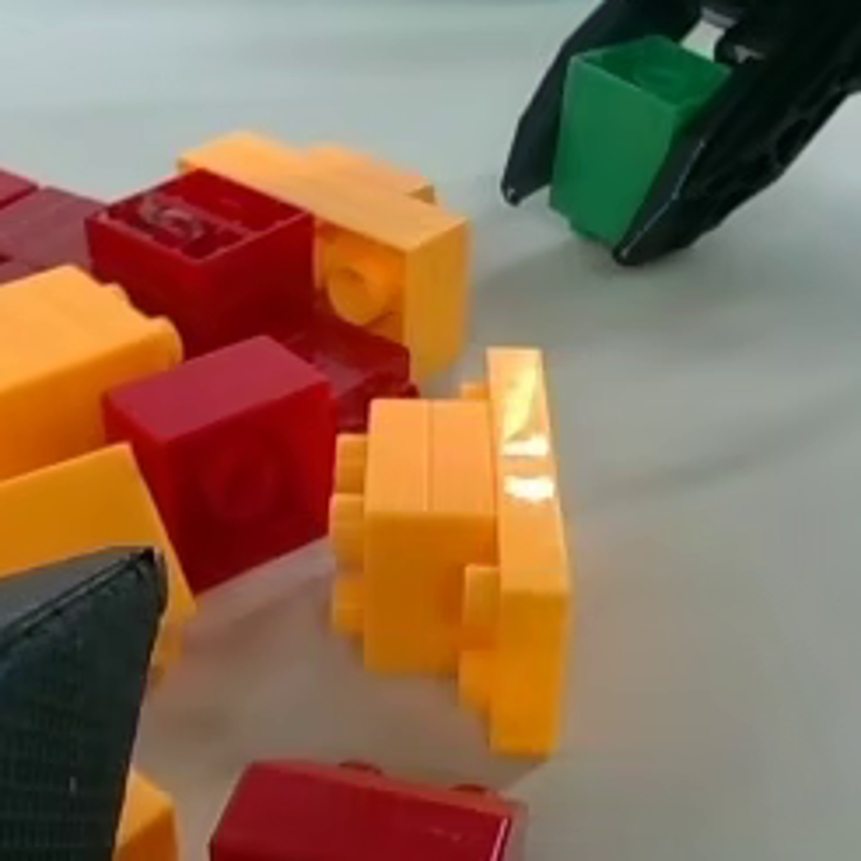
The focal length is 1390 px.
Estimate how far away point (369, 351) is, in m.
0.254
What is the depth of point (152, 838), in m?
0.160
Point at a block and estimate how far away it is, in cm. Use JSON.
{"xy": [638, 145], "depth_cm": 31.4}
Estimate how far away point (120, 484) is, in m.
0.197
